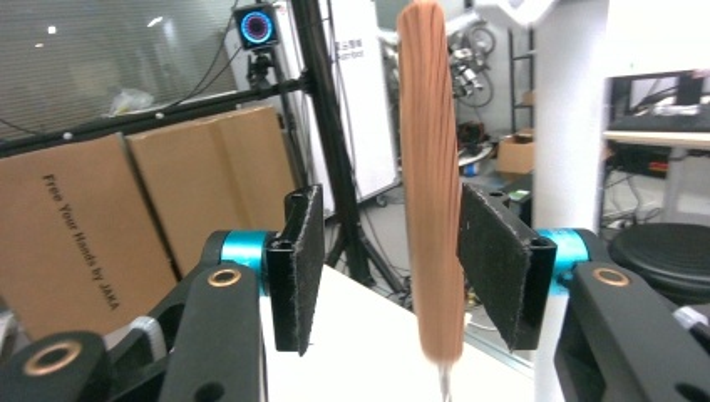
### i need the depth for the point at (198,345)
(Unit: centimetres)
5.5 cm

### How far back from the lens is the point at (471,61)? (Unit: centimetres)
296.6 cm

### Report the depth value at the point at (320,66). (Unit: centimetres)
140.8 cm

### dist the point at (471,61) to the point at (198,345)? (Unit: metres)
3.281 m

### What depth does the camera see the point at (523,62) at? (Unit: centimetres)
298.0 cm

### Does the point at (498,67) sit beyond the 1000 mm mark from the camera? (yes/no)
yes

